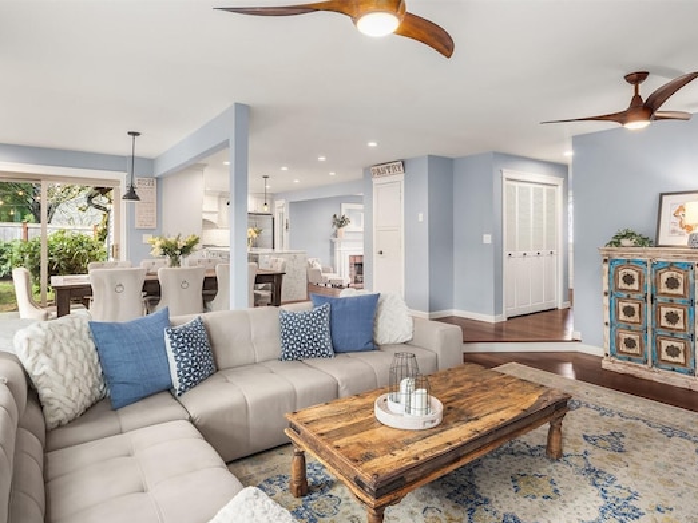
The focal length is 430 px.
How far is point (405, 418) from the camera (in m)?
1.942
